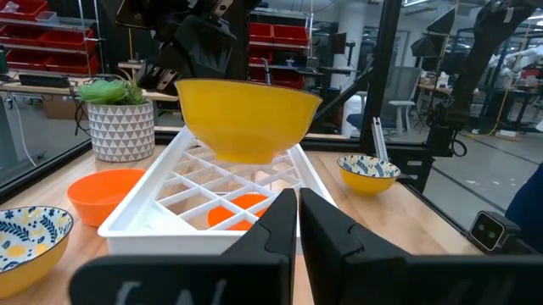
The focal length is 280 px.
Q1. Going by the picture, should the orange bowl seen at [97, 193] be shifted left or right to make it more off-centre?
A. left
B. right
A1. A.

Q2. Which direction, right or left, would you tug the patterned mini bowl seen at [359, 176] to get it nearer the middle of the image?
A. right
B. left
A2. B.

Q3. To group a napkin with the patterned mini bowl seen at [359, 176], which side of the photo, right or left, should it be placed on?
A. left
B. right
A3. B.

